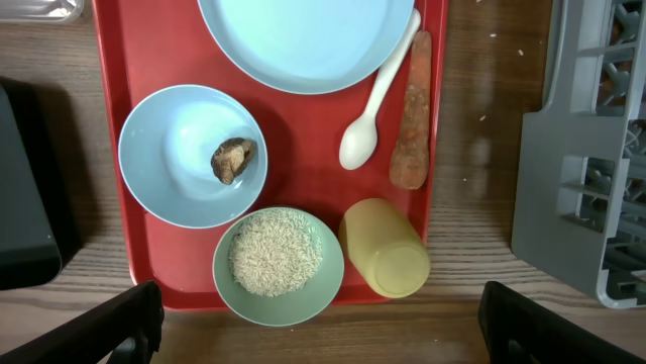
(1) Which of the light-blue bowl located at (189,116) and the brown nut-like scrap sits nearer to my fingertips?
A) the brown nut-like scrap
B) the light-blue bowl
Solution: A)
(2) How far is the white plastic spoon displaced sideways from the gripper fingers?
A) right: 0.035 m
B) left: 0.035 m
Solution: A)
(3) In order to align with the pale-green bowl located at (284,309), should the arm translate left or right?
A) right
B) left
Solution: B)
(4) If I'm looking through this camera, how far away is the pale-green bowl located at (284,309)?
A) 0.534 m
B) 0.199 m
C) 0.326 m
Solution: C)
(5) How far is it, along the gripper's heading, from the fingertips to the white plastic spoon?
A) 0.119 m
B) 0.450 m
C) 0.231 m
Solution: C)
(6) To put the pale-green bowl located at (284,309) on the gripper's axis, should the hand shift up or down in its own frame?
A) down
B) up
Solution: A)
